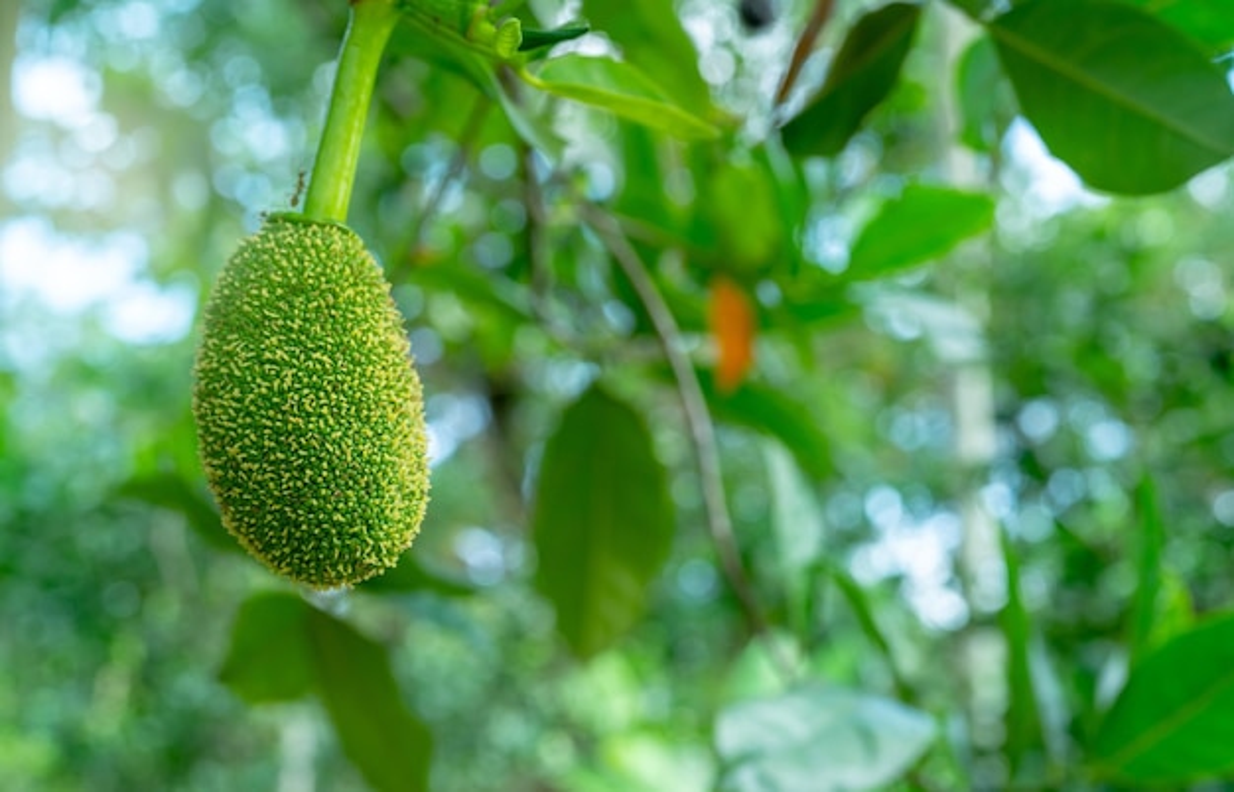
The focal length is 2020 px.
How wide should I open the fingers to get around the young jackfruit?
about 77 millimeters
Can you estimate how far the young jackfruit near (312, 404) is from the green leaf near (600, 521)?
about 503 millimeters
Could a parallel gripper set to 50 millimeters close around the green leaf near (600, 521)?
no
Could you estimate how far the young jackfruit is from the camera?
about 694 millimeters
